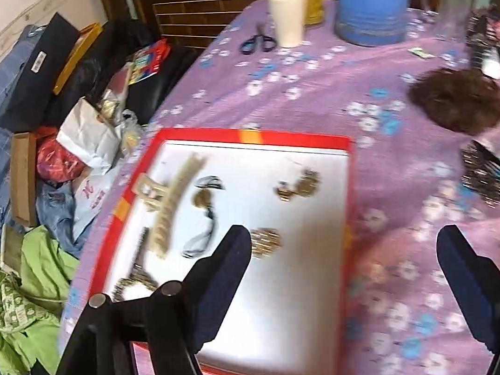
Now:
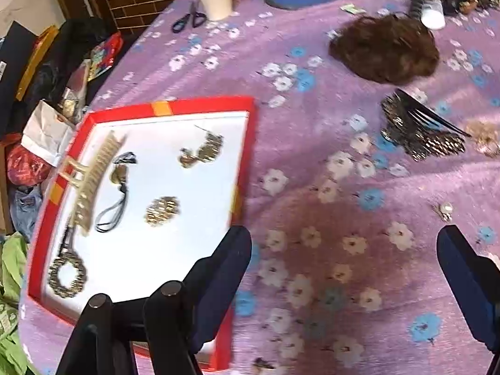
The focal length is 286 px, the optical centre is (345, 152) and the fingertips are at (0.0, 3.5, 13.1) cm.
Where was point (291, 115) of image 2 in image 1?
[381, 157]
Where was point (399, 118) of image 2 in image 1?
[481, 169]
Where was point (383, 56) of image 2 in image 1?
[459, 107]
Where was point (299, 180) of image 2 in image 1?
[398, 220]
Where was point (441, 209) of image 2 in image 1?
out of view
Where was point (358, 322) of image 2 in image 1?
[446, 342]
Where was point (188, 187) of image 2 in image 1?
[288, 220]
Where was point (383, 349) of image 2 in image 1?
[465, 363]
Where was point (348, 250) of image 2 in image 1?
[438, 281]
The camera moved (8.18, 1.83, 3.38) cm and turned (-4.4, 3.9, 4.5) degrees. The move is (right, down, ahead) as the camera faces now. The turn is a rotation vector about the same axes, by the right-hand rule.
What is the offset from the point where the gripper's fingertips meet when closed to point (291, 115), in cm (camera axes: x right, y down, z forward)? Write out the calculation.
In image 1: (381, 157)
Lens distortion: small
Without the rotation = (381, 157) rotated by (4.4, -3.9, -4.5) degrees = (361, 133)
Disparity in x = 361 - 291 = 70 px
Pixels from centre = 361 - 345 = 16 px
Depth = (focal length × move right - pixels from centre × move ahead) / disparity = (286 × 8.18 - 16 × 3.38) / 70 = (2339.48 - 54.08) / 70 = 2285.4 / 70 = 32.6 cm
Right of the camera = (x - centre x) × depth / focal length = (291 - 345) × 32.6 / 286 = -6.2 cm
Down from the camera = (y - centre y) × depth / focal length = (115 - 152) × 32.6 / 286 = -4.2 cm
From the fingertips = (right, down, depth) - fingertips = (-6.2, -4.2, 32.6) - (0.0, 3.5, 13.1) = (-6.2, -7.7, 19.5) cm
Would the fingertips close on that exact spot? no
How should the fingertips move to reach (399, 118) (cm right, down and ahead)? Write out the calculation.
In image 1: (481, 169)
Lens distortion: too large to triangulate
Depth ≈ 28.4 cm
Right of the camera = (x - centre x) × depth / focal length = (399 - 345) × 28.4 / 286 = 5.4 cm
Down from the camera = (y - centre y) × depth / focal length = (118 - 152) × 28.4 / 286 = -3.4 cm
From the fingertips = (right, down, depth) - fingertips = (5.4, -3.4, 28.4) - (0.0, 3.5, 13.1) = (5.4, -6.9, 15.3) cm
Would the fingertips close on that exact spot? no
